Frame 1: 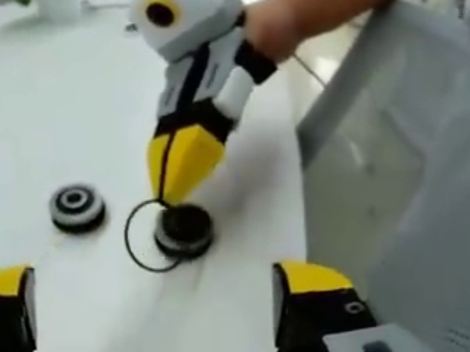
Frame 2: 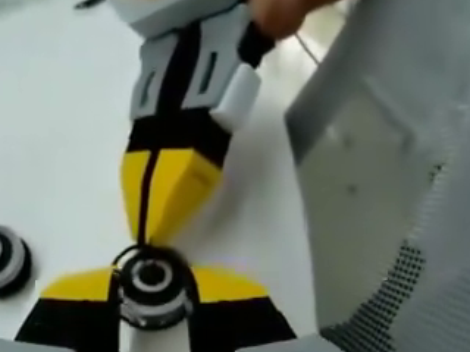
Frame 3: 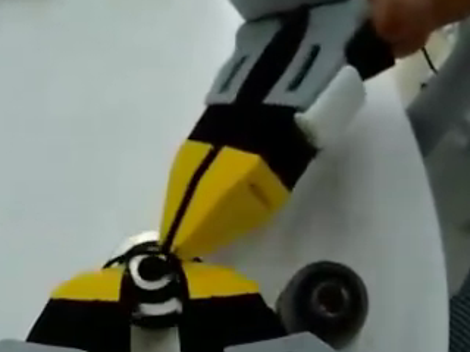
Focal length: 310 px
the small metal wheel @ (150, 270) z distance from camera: 5.0 in.
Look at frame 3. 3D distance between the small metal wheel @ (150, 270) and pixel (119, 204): 2.2 in.
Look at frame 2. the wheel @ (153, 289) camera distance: 4.9 in.
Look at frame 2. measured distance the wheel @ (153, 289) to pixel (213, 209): 3.4 in.
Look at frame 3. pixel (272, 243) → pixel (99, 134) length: 5.5 in.
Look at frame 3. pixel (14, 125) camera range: 7.8 in.
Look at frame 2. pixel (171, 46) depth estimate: 7.0 in.
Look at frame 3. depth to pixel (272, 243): 6.5 in.
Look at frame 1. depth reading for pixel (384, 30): 10.9 in.
